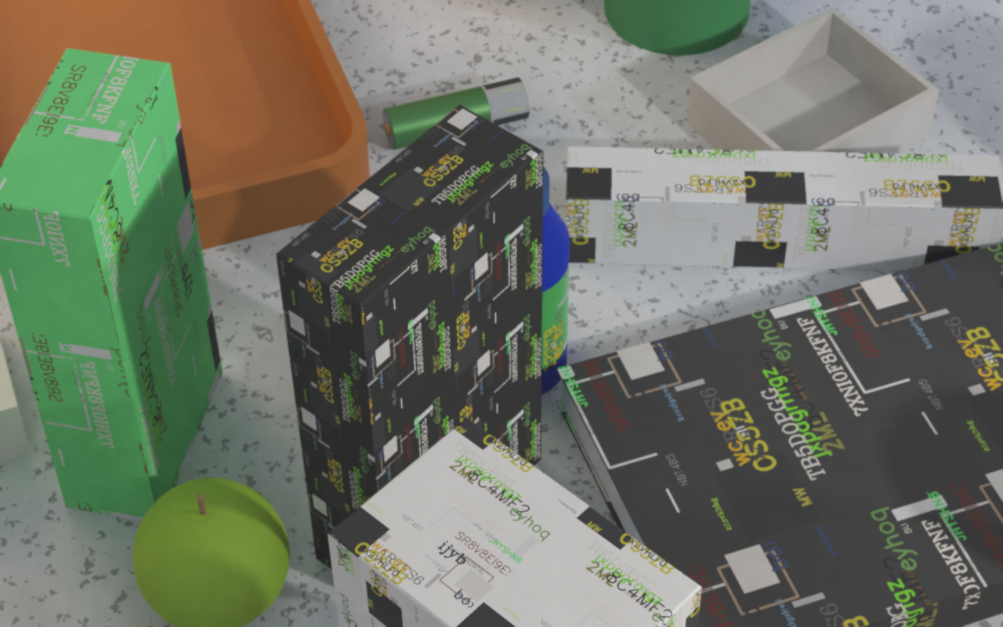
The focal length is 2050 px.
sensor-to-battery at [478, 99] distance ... 100.5 cm
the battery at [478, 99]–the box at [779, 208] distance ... 16.9 cm
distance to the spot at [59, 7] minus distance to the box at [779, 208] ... 15.7 cm
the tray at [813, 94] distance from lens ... 103.0 cm
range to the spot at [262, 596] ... 79.8 cm
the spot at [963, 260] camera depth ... 92.5 cm
